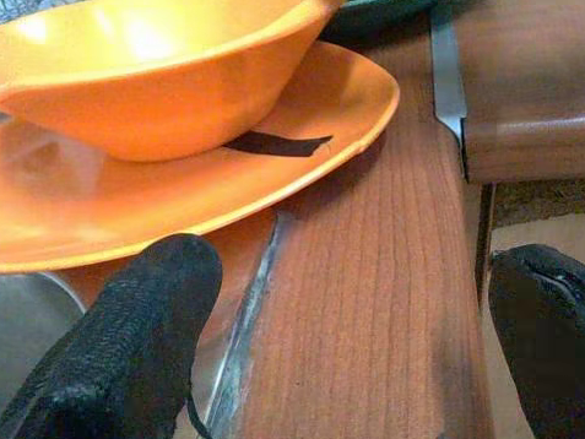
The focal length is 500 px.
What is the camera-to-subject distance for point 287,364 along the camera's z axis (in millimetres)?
141

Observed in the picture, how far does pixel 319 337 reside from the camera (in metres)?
0.146

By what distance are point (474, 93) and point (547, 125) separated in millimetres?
39

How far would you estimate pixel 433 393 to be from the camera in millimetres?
126

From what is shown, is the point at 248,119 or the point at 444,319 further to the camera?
the point at 248,119

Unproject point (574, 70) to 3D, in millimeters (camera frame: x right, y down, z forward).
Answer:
(136, -72, 235)

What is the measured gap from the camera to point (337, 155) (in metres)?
0.167

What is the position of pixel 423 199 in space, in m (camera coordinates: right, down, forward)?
(0.049, -0.007, 0.184)

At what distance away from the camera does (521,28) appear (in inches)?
11.08

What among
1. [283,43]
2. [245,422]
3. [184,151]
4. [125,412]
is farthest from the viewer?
[184,151]

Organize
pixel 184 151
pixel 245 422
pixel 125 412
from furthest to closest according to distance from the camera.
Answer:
pixel 184 151
pixel 245 422
pixel 125 412

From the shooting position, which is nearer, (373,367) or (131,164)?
(373,367)

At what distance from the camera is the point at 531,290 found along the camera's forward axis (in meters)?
0.081

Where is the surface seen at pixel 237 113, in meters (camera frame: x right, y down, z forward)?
(-0.022, -0.042, 0.198)

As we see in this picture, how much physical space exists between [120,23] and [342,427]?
10.24 inches

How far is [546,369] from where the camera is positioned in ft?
0.252

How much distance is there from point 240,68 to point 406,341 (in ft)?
0.337

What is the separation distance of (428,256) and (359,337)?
0.125 feet

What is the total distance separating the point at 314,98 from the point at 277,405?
0.151 meters

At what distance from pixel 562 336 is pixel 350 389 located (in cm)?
7.0

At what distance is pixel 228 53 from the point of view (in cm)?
15.5

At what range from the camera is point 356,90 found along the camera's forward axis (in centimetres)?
22.9

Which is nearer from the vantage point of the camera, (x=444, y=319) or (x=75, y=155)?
(x=444, y=319)
